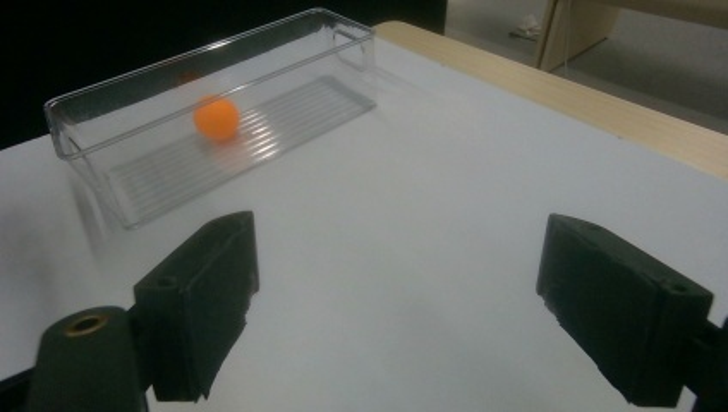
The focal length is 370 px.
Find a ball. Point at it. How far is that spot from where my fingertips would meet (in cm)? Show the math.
Where the fingertips would meet: pixel (392, 234), depth ≈ 11.2 cm
Ball: pixel (213, 117), depth ≈ 27.9 cm
Ahead = object depth - fingertip depth = 27.9 - 11.2 = 16.7 cm
Right of the fingertips ≈ -12.1 cm
Down from the fingertips ≈ -7.5 cm
Straight-line distance = sqrt(ahead^2 + right^2 + down^2) = sqrt(16.7^2 + (-12.1)^2 + (-7.5)^2) = 21.9 cm
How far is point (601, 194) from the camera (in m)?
0.27
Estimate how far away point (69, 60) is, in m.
0.77
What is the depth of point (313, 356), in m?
0.21
